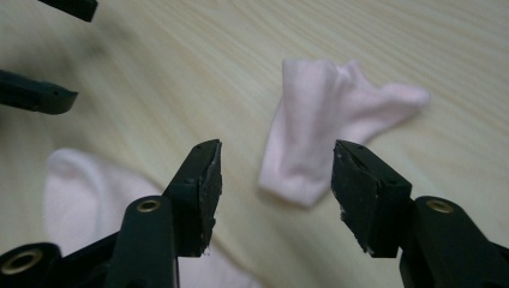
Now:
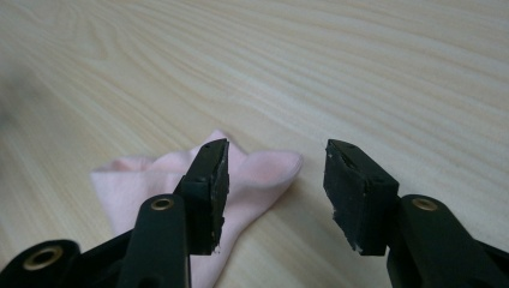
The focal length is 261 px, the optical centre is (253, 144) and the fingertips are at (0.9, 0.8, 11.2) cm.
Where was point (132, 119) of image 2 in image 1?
[248, 65]
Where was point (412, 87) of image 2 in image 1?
out of view
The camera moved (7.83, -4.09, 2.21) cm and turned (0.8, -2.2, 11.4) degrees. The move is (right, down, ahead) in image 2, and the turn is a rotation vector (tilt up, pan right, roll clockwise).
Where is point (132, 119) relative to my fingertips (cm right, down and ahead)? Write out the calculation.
Match in image 1: (248, 65)
Lens distortion: small
Corrected for the turn = (248, 65) rotated by (-0.8, 2.2, -11.4) degrees = (243, 71)
Disparity in x = 243 - 132 = 111 px
Pixels from centre = 243 - 253 = -10 px
Depth = (focal length · move right - pixels from centre · move ahead) / disparity = (261 · 7.83 - (-10) · 2.21) / 111 = (2043.63 - (-22.1)) / 111 = 2065.73 / 111 = 18.6 cm
Right of the camera = (x - centre x) · depth / focal length = (132 - 253) · 18.6 / 261 = -8.6 cm
Down from the camera = (y - centre y) · depth / focal length = (119 - 144) · 18.6 / 261 = -1.8 cm
From the fingertips = (right, down, depth) - fingertips = (-8.6, -1.8, 18.6) - (0.9, 0.8, 11.2) = (-9.5, -2.6, 7.4) cm
Between the fingers? no
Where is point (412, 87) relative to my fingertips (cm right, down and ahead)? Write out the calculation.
Match in image 1: out of view, so can't triangulate
Depth ≈ 14.8 cm
Right of the camera = (x - centre x) · depth / focal length = (412 - 253) · 14.8 / 261 = 9.0 cm
Down from the camera = (y - centre y) · depth / focal length = (87 - 144) · 14.8 / 261 = -3.2 cm
From the fingertips = (right, down, depth) - fingertips = (9.0, -3.2, 14.8) - (0.9, 0.8, 11.2) = (8.1, -4.0, 3.6) cm
Between the fingers? no
